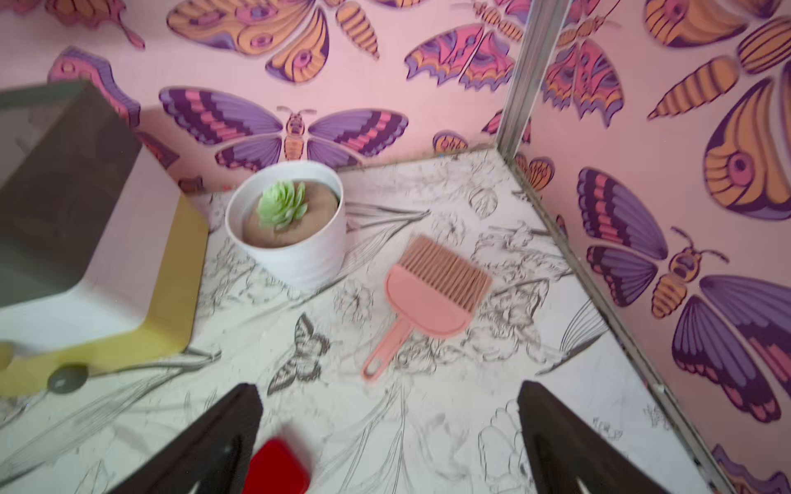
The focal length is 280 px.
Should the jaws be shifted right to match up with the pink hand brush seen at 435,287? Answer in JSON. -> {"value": true}
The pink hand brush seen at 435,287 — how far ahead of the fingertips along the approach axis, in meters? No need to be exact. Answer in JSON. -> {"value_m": 0.24}
